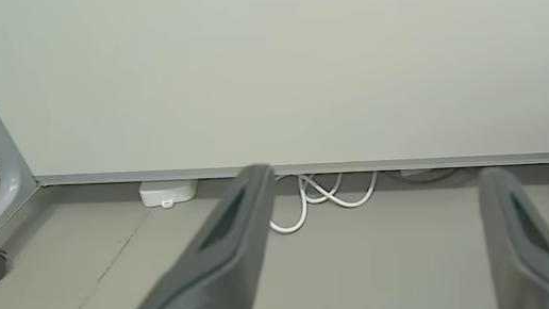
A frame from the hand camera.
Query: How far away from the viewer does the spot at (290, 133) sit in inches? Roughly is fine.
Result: 33 in, roughly.
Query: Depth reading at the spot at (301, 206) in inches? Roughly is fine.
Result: Maybe 35 in.
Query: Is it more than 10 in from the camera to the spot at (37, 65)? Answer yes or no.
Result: yes
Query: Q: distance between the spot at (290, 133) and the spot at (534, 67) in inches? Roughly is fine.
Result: About 15 in, straight-line.
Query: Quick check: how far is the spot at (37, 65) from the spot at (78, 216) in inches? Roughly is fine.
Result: Straight line: 11 in.
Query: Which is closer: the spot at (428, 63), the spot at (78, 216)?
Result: The spot at (428, 63) is in front.
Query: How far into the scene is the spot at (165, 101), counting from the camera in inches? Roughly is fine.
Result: Its depth is about 33 in.
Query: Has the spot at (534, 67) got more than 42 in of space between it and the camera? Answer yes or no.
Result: no
